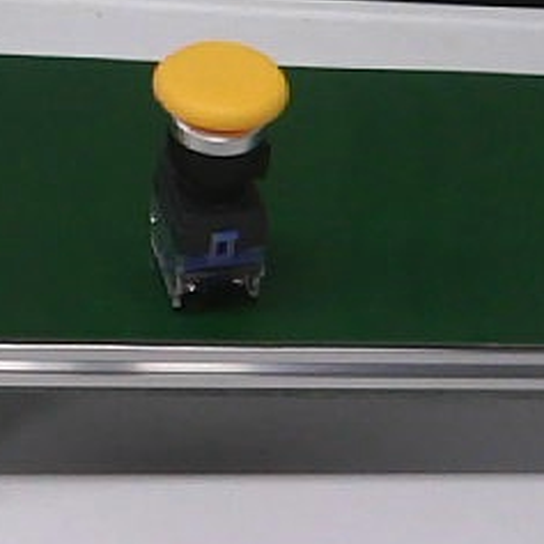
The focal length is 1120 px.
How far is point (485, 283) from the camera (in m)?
0.382
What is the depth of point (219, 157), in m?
0.326
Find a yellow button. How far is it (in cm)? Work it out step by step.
Location: (219, 86)
Opposite edges: (154, 87), (288, 87)
Span in pixels = 288 - 154 = 134 px
True span ~ 3.8 cm
Distance = focal length * true span / span in pixels = 1120 * 3.8 / 134 = 31.8 cm
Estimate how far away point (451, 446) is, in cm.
42.7
